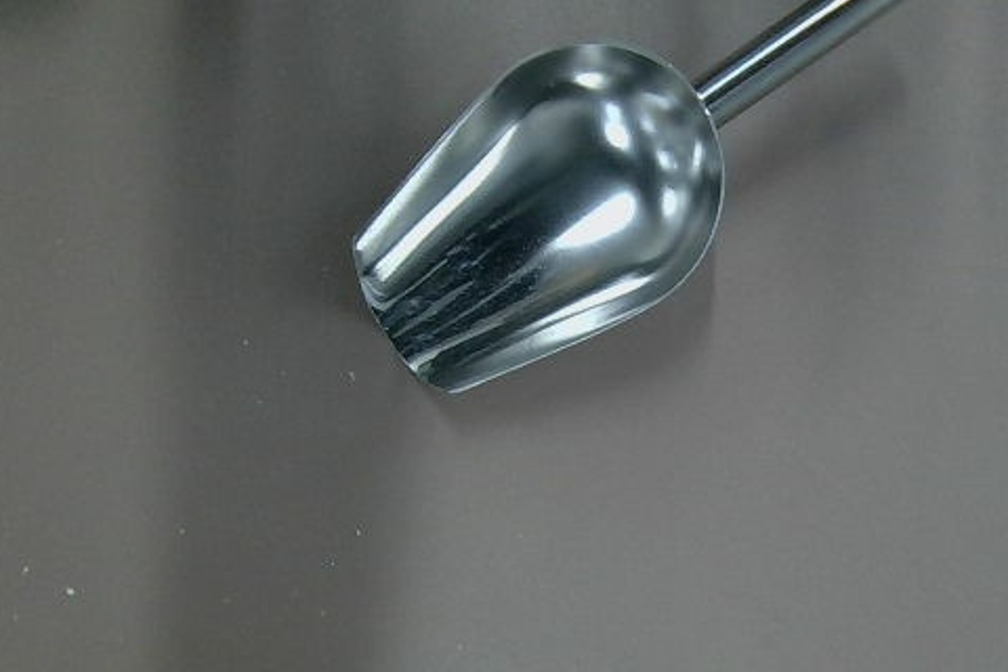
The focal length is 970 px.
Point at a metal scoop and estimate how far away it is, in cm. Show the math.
Position in the image: (561, 206)
Endpoints: (548, 52), (718, 208)
Span in the image = sqrt((718 - 548)^2 + (208 - 52)^2) = 231 px
Real span: about 8.2 cm
Distance = focal length * real span / span in the image = 970 * 8.2 / 231 = 34.4 cm
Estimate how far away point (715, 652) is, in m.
0.39
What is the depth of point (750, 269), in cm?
38.5
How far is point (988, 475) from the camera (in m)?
0.39
